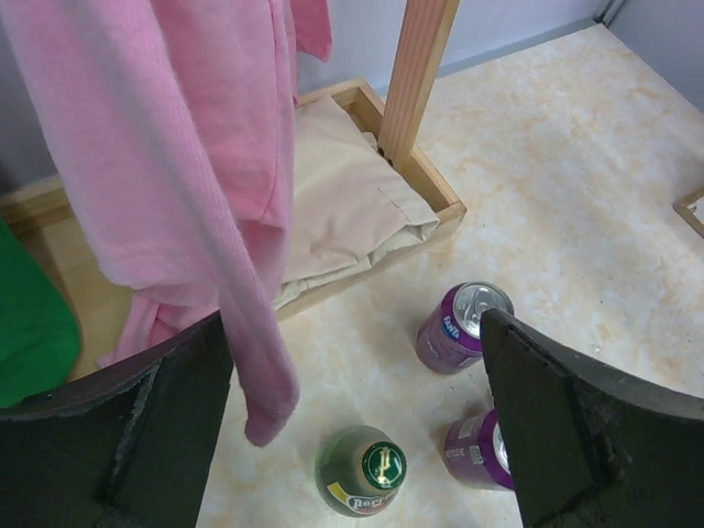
| lateral move to align with the purple can @ (475, 450) (centimeters) | 9 to the right |
| distance, fingertips to the green bottle (centimeters) | 13 |
